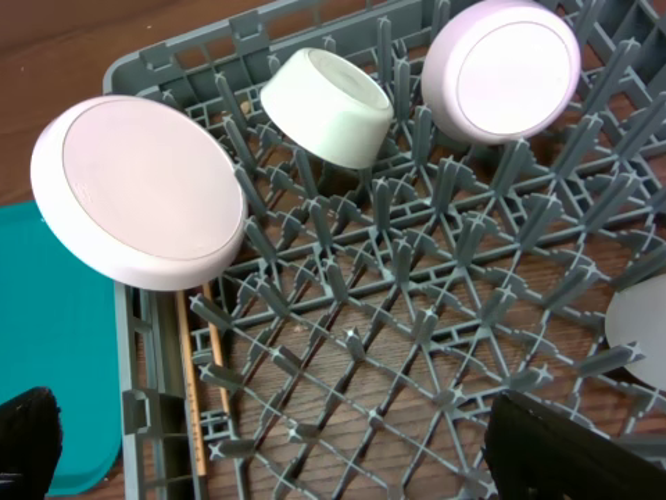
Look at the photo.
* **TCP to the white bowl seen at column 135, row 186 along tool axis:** 27 centimeters
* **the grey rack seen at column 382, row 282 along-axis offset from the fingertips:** 27 centimeters
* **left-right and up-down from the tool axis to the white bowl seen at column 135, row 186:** 11 centimeters to the left, 3 centimeters down
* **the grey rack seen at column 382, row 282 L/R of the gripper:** right
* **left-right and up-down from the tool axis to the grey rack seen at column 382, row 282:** 9 centimeters to the right, 12 centimeters down
